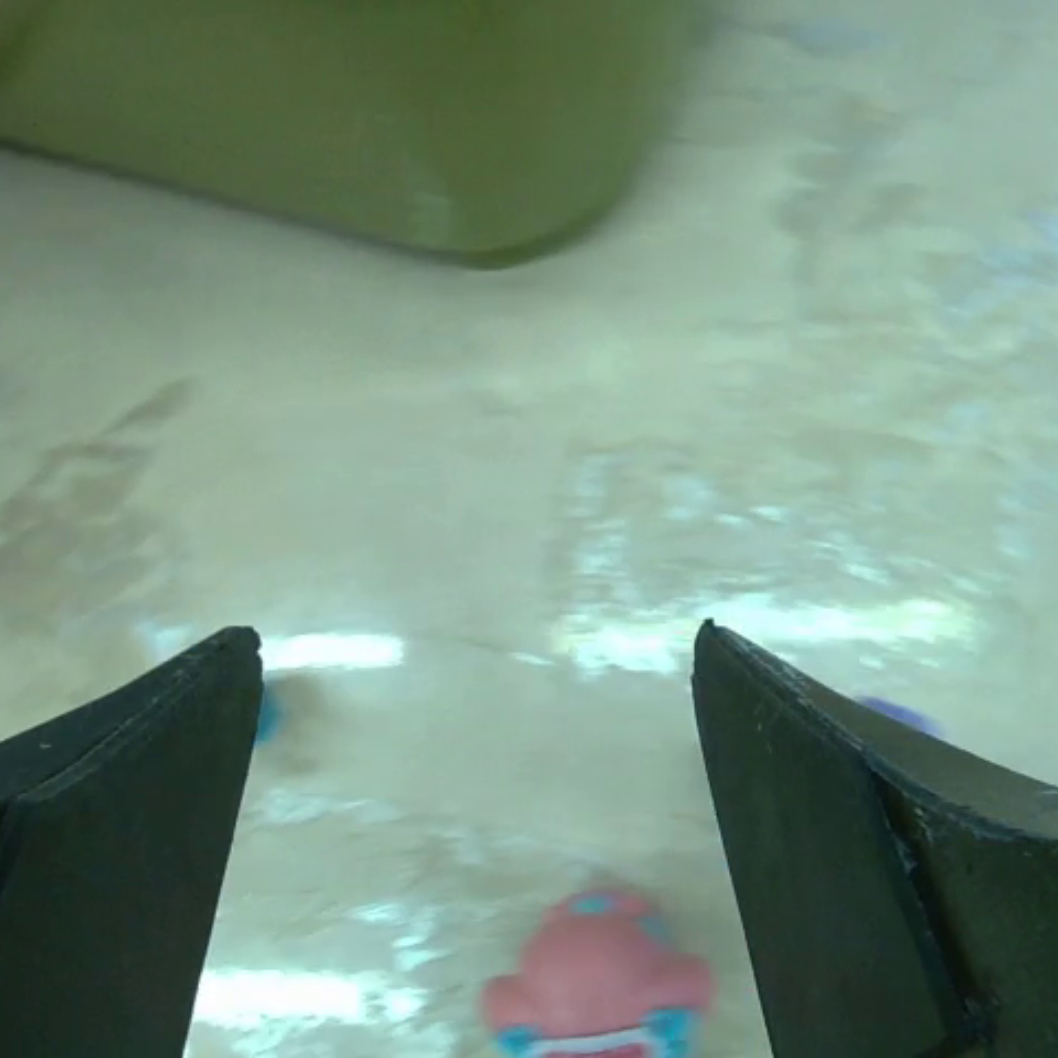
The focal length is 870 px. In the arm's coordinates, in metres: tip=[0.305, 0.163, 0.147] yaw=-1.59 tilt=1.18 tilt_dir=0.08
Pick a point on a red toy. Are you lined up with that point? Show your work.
Red toy: pixel (602, 986)
Going straight down, the gripper lands at: (571, 719)
Gap right in the image ≈ 0.011 m
Gap up in the image ≈ -0.068 m
Image right, in the arm's axes = (cos(yaw), sin(yaw)) = (cos(-1.59), sin(-1.59)) = (-0.019, -1.000)
Image up, in the arm's axes = (-sin(yaw), cos(yaw)) = (1.000, -0.019)
Move = gap right · image right + gap up · image up = 0.011 · (-0.019, -1.000) + (-0.068) · (1.000, -0.019) = (-0.068, -0.010) m
Goal = tip + move = (0.305, 0.163) + (-0.068, -0.010) = (0.237, 0.153) m
Length of the move = √((-0.068)² + (-0.010)²) = 0.069 m
Lined up (within 0.02 m)? 0.069 ≥ 0.02, so no
